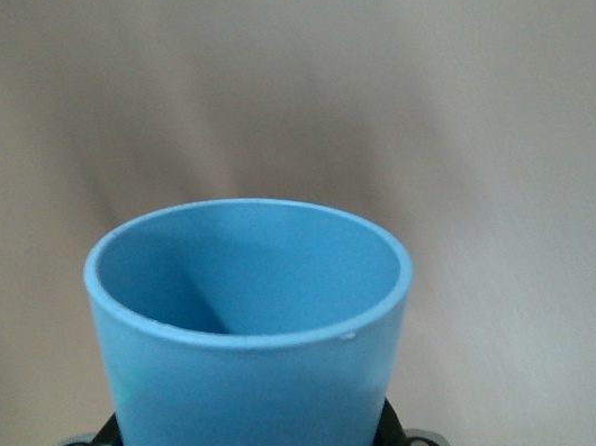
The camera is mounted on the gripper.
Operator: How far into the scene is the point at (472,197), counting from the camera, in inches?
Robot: 9.2 inches.
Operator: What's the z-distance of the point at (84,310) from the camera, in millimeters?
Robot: 307 millimeters.
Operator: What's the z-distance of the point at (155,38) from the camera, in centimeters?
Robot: 27.4 centimeters.
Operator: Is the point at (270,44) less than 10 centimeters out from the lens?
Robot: No.
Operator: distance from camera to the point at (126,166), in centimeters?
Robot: 28.7 centimeters.
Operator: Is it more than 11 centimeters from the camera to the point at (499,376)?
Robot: Yes.
